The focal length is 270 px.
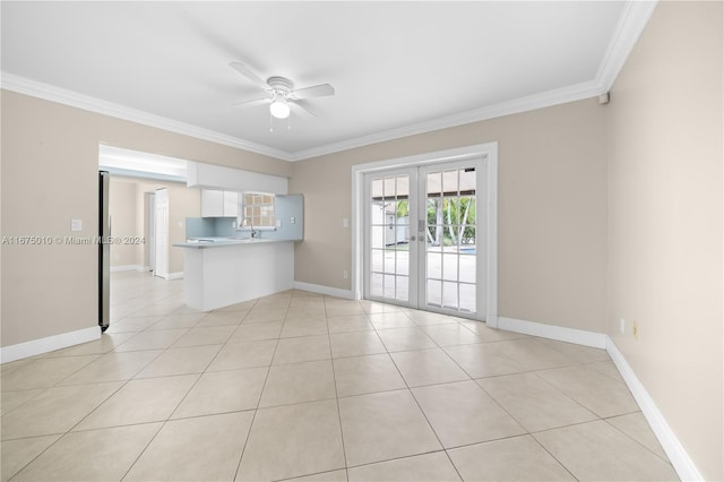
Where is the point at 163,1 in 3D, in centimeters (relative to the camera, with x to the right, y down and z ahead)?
(-118, -142, 162)

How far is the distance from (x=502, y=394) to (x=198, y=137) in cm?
438

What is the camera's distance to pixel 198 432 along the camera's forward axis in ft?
4.93

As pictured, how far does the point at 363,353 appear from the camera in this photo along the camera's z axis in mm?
2479

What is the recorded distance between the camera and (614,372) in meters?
2.11

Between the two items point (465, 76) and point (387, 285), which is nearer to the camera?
point (465, 76)

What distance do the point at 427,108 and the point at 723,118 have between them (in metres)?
2.37

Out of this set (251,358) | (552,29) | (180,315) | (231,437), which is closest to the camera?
(231,437)

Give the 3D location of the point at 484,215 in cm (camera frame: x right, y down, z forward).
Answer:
(145, -30, 324)

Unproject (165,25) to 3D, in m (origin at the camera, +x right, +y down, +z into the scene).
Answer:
(-1.30, -1.43, 1.81)

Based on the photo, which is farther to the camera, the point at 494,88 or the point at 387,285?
the point at 387,285

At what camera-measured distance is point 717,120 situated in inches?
42.1

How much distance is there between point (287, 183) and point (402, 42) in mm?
3535

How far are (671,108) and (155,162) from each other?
21.6 ft

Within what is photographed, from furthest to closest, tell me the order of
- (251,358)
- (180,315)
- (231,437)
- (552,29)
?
1. (180,315)
2. (251,358)
3. (552,29)
4. (231,437)

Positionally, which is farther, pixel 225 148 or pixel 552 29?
pixel 225 148

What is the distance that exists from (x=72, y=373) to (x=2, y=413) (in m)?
0.48

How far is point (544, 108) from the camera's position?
2762mm

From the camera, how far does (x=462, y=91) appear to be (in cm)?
268

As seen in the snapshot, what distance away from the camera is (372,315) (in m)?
3.58

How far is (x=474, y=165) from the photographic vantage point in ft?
10.9

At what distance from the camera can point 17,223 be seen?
7.88 ft

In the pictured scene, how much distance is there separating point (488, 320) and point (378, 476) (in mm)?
2337
